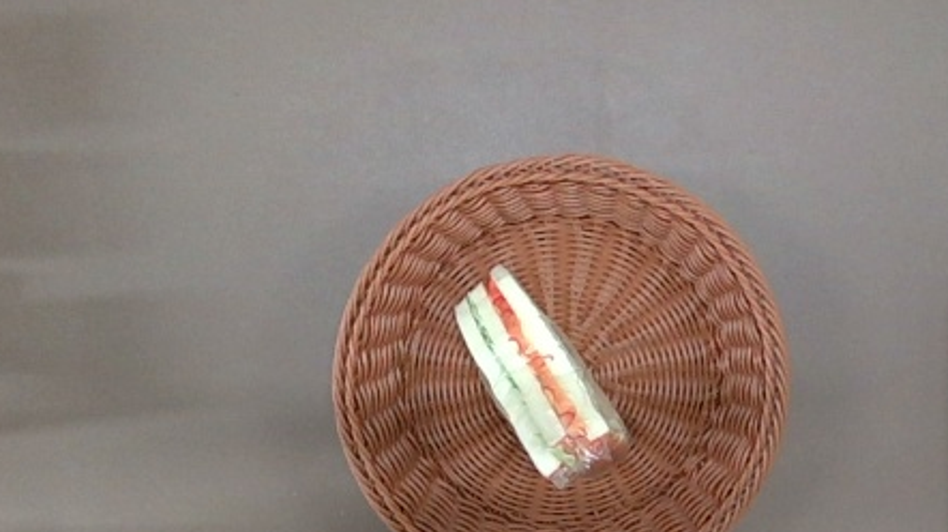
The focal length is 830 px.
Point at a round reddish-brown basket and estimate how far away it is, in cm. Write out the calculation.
Pixel: (397, 451)
Edges: (333, 378), (788, 378)
Span in pixels = 788 - 333 = 455 px
True span ≈ 29.3 cm
Depth = focal length * true span / span in pixels = 830 * 29.3 / 455 = 53.4 cm
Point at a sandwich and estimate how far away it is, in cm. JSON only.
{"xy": [537, 370], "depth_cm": 49.6}
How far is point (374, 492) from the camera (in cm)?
54.4
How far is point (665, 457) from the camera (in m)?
0.588
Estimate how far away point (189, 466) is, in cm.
59.1
